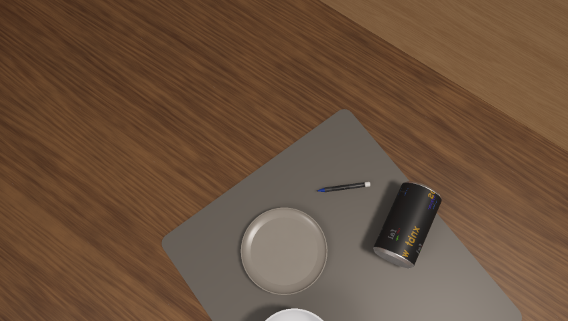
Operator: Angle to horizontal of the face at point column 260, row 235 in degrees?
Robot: 0
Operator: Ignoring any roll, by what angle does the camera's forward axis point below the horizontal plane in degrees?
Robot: 74
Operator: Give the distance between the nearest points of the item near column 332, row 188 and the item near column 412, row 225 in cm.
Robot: 4.8
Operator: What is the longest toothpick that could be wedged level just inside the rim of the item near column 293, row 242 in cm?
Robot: 13.4
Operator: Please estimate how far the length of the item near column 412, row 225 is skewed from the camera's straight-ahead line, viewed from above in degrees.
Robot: 27
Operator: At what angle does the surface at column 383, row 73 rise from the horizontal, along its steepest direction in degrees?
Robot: 0
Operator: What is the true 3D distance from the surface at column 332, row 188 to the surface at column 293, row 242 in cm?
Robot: 11.0
